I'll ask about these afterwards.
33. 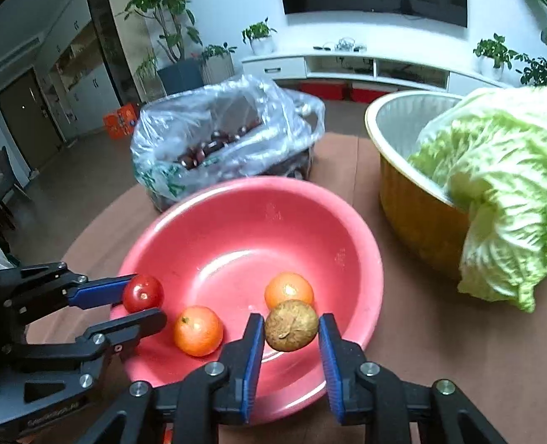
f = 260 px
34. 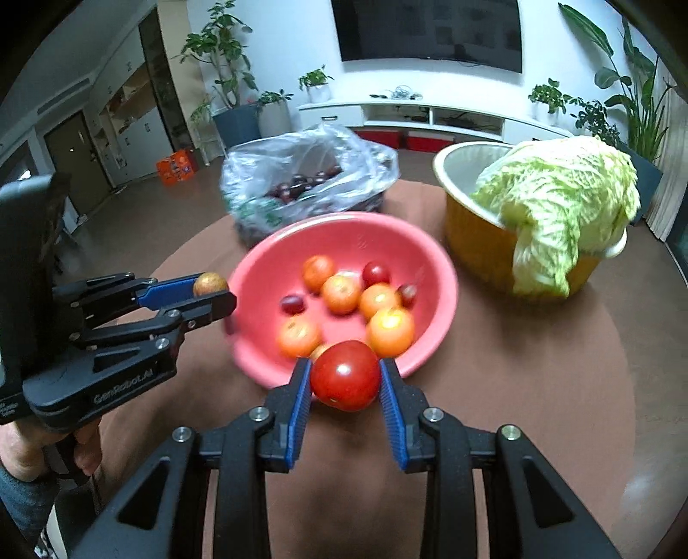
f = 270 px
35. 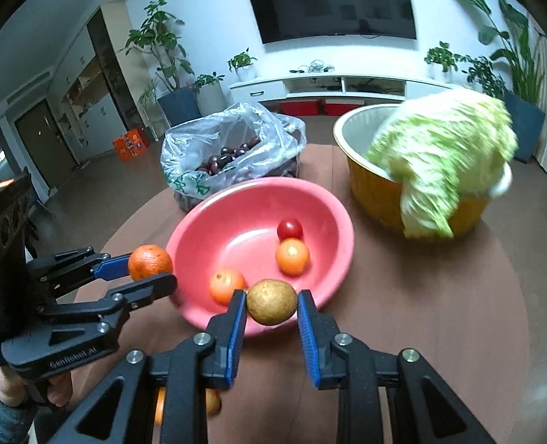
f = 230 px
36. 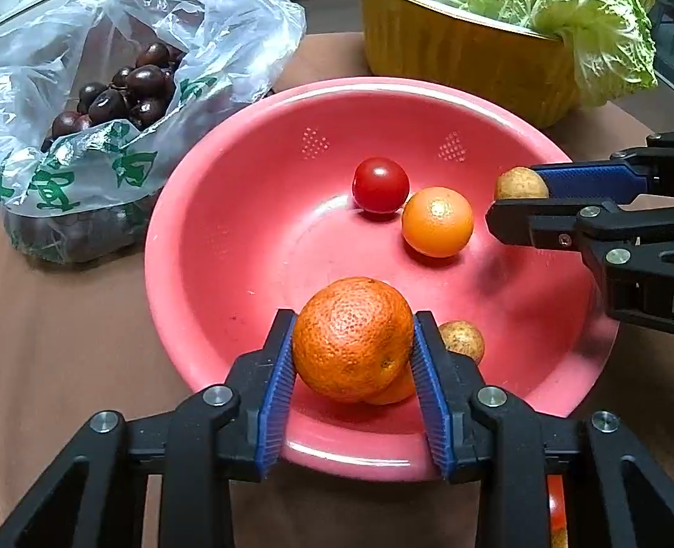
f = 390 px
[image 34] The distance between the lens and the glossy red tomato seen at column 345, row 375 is 10.6 cm.
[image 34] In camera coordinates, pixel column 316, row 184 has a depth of 34.9 cm.
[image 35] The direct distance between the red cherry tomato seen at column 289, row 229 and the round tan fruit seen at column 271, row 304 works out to 15.8 cm.
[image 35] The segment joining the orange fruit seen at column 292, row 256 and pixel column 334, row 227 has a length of 5.2 cm.
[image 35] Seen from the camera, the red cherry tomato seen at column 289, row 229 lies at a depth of 26.1 cm.
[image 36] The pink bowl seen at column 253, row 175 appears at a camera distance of 18.7 cm.
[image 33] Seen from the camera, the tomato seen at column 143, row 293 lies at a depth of 14.3 cm.
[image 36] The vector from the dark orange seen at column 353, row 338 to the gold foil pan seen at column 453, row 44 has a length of 20.5 cm.
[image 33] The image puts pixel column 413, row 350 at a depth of 15.0 cm.
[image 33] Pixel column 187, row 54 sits 194.5 cm from the camera.
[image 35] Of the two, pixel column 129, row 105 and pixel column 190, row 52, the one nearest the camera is pixel column 190, row 52.
